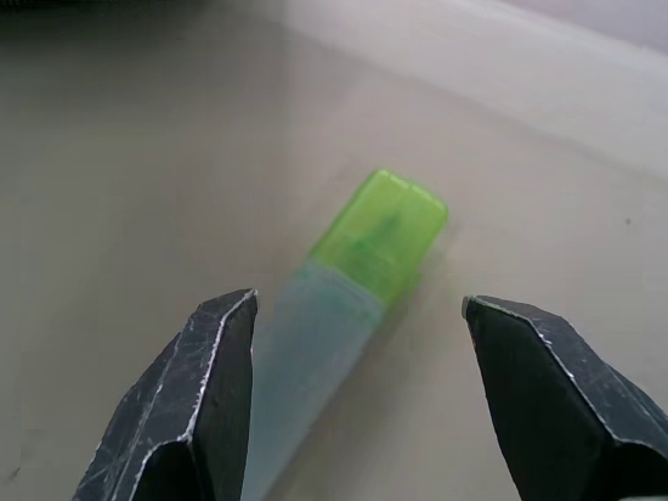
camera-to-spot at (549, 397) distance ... 0.068 m
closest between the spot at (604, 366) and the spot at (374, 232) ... The spot at (604, 366)
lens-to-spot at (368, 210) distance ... 0.148 m
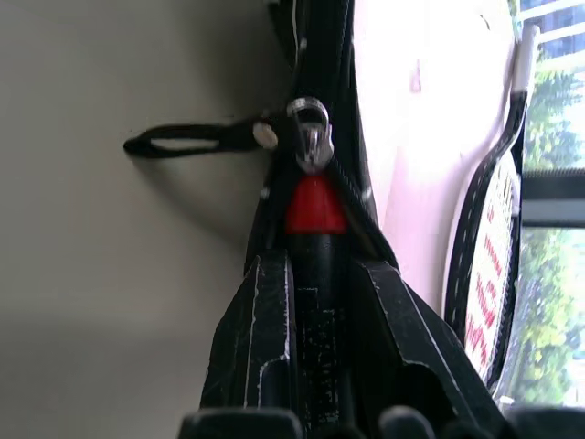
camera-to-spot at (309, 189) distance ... 0.093 m
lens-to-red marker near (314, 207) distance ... 0.091 m
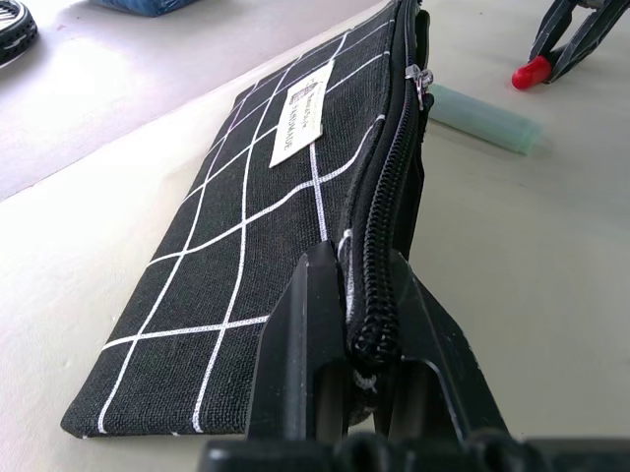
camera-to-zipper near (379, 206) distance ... 0.081 m
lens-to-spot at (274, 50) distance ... 0.330 m
